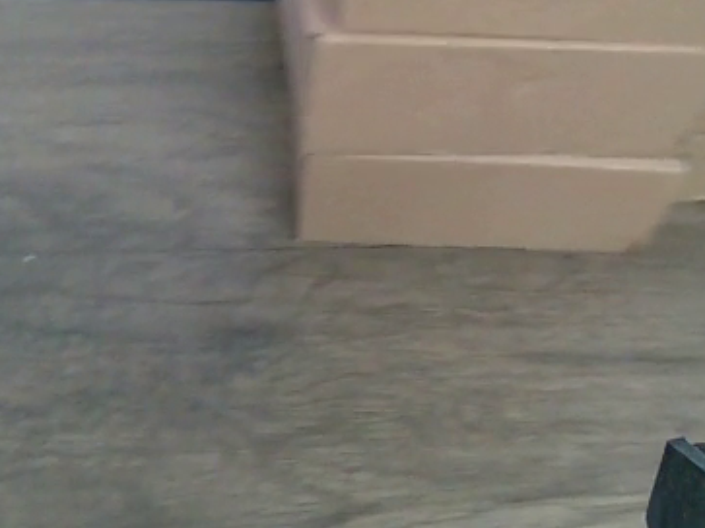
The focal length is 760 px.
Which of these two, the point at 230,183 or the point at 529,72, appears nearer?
the point at 529,72

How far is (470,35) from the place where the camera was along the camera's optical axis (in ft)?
0.984

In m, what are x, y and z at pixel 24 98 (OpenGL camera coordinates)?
(-0.194, 0.098, -0.432)

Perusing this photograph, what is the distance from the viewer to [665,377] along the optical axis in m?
0.365

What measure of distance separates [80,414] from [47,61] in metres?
0.250

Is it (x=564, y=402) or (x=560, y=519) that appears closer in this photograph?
(x=560, y=519)

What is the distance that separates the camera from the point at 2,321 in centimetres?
33.5

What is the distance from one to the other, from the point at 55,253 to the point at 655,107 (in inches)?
11.28

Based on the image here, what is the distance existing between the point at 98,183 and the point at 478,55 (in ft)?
0.693

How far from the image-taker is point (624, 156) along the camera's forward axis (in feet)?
1.188

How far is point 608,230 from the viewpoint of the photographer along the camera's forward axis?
39.7 centimetres

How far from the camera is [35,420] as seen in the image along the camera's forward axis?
0.308 meters

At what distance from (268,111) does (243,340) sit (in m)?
0.163

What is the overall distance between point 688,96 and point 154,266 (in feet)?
0.839

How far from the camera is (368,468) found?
316 mm

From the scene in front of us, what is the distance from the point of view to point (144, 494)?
0.296m

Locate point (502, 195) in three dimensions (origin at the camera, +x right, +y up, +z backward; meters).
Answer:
(0.071, 0.034, -0.371)

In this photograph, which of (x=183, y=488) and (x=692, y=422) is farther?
(x=692, y=422)

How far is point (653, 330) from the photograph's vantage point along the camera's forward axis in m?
0.382

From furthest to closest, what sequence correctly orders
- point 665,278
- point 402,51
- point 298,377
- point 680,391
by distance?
point 665,278, point 680,391, point 298,377, point 402,51

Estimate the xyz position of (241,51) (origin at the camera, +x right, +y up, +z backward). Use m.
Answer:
(-0.072, 0.139, -0.486)

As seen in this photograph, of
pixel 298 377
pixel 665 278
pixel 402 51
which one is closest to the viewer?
pixel 402 51
